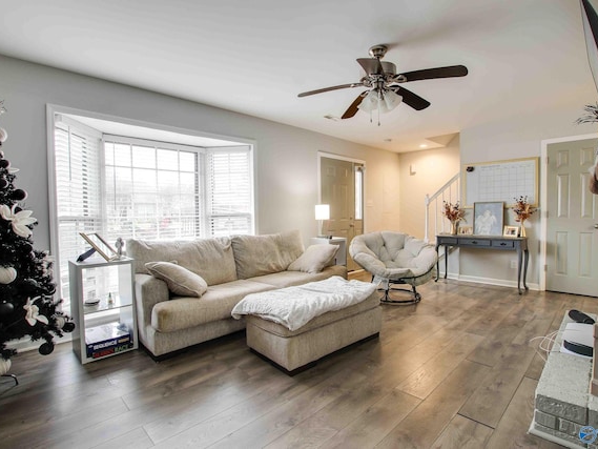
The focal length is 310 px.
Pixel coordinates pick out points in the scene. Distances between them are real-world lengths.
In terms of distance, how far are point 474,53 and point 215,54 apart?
214cm

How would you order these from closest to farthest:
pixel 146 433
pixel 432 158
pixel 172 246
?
pixel 146 433
pixel 172 246
pixel 432 158

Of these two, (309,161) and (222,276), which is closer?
(222,276)

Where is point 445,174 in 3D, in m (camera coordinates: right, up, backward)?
(3.00, 1.04, -6.33)

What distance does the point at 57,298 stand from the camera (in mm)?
2818

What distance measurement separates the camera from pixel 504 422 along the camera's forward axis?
1.66 m

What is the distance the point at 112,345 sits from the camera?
2.58 metres

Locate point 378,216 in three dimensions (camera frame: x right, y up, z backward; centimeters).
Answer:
(166, 17, -643)

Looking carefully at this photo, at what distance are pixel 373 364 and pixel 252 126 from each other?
3322 millimetres

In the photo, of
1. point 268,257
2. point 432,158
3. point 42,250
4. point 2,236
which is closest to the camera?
point 2,236

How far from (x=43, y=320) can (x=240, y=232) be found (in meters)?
2.47

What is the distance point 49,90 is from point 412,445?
376cm

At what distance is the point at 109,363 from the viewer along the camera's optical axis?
2459 millimetres

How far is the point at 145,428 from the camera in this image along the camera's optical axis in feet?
5.55

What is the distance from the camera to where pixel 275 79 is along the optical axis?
308 centimetres

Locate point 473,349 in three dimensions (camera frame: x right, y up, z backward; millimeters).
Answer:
(1440, -1031, -2538)

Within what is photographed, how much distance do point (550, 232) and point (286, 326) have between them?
418 centimetres

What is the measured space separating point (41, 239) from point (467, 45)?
3.89 meters

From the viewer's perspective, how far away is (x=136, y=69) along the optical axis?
9.41ft

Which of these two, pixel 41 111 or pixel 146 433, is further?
pixel 41 111

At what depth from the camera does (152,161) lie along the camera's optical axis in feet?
12.7

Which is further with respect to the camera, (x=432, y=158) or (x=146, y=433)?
(x=432, y=158)

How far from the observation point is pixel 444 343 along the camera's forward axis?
8.75 ft
